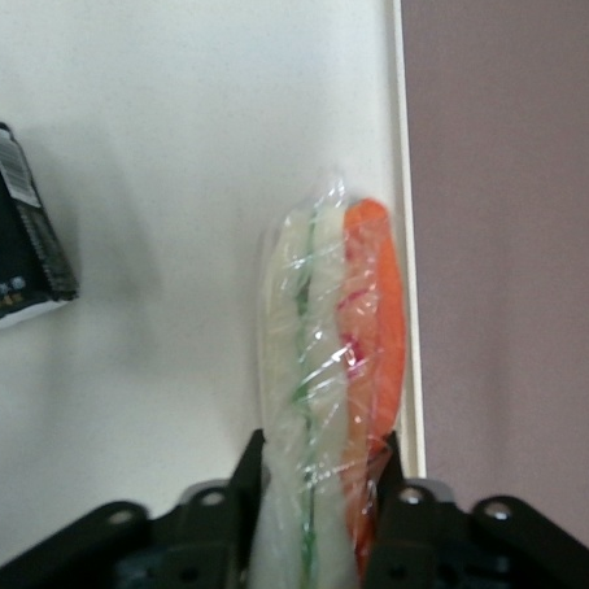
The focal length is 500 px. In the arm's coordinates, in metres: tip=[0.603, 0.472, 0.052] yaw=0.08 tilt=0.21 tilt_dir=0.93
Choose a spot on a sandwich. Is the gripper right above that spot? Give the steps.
Sandwich: pixel (328, 345)
Spot straight below the gripper: (328, 452)
Offset right in the image ≈ 0.001 m
Offset up in the image ≈ 0.034 m
Image right, in the arm's axes = (cos(yaw), sin(yaw)) = (cos(0.08), sin(0.08)) = (0.997, 0.080)
Image up, in the arm's axes = (-sin(yaw), cos(yaw)) = (-0.080, 0.997)
Move = offset right × image right + offset up × image up = 0.001 × (0.997, 0.080) + 0.034 × (-0.080, 0.997) = (-0.002, 0.034) m
New position = tip + move = (0.603, 0.472) + (-0.002, 0.034) = (0.601, 0.506) m
Distance to move = √((-0.002)² + 0.034²) = 0.034 m
Lined up (within 0.02 m)? 0.034 ≥ 0.02, so no
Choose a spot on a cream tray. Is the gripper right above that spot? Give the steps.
Cream tray: pixel (199, 97)
Spot straight below the gripper: (328, 452)
Offset right in the image ≈ -0.048 m
Offset up in the image ≈ 0.133 m
Image right, in the arm's axes = (cos(yaw), sin(yaw)) = (cos(0.08), sin(0.08)) = (0.997, 0.080)
Image up, in the arm's axes = (-sin(yaw), cos(yaw)) = (-0.080, 0.997)
Move = offset right × image right + offset up × image up = -0.048 × (0.997, 0.080) + 0.133 × (-0.080, 0.997) = (-0.058, 0.129) m
New position = tip + move = (0.603, 0.472) + (-0.058, 0.129) = (0.545, 0.601) m
Distance to move = √((-0.058)² + 0.129²) = 0.141 m
Lined up (within 0.02 m)? 0.141 ≥ 0.02, so no
